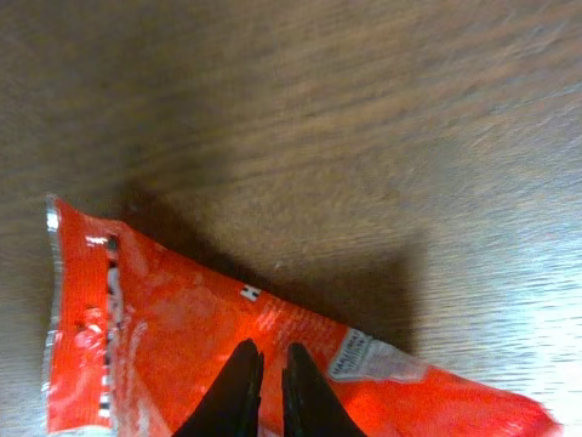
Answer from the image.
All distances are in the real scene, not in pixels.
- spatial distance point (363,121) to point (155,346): 9 centimeters
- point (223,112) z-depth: 13 centimeters
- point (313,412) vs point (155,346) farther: point (155,346)
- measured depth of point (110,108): 13 centimeters
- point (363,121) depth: 12 centimeters
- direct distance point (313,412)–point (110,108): 12 centimeters
